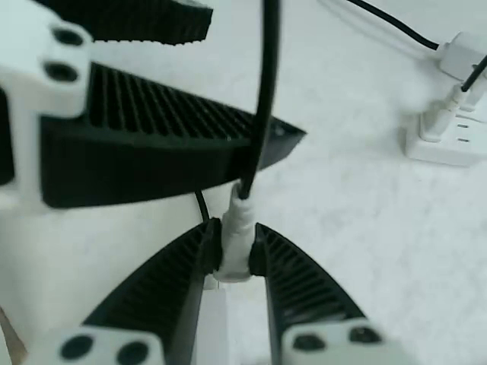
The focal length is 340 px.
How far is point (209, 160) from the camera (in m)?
0.09
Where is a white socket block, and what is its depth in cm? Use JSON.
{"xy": [212, 318], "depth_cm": 21.1}
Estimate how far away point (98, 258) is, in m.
0.24
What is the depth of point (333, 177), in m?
0.25
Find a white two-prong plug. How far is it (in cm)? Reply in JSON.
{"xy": [235, 228], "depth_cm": 11.7}
